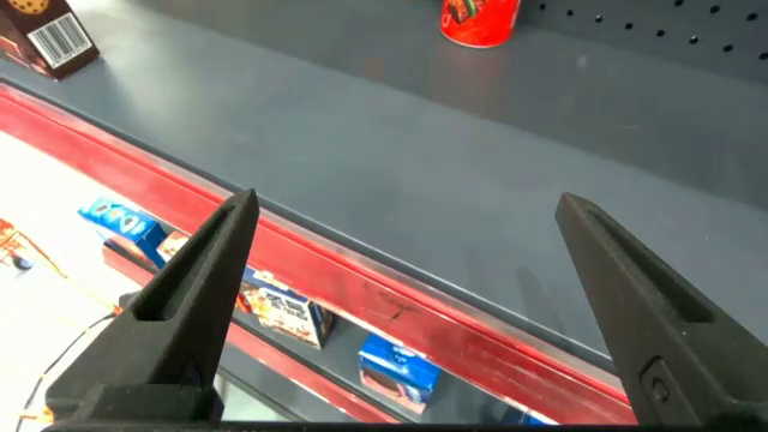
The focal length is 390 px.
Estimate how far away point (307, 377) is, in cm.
61.9
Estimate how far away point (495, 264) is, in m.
0.216
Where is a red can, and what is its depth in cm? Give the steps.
Position in the image: (475, 19)
Endpoints: (441, 24), (513, 24)
Size in pixels = 513 - 441 = 72 px
Physical size: about 6.7 cm
Distance = focal length * physical size / size in pixels = 390 * 6.7 / 72 = 36.3 cm
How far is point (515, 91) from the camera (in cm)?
31.7
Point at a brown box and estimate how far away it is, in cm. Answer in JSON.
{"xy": [46, 42], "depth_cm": 31.0}
